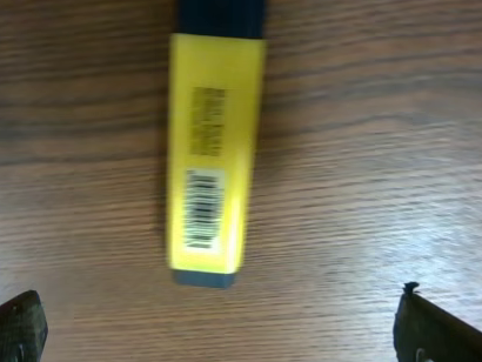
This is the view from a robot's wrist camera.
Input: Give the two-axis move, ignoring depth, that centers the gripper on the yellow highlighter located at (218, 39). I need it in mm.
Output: left: 1, then up: 61
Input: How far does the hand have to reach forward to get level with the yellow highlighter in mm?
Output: 36
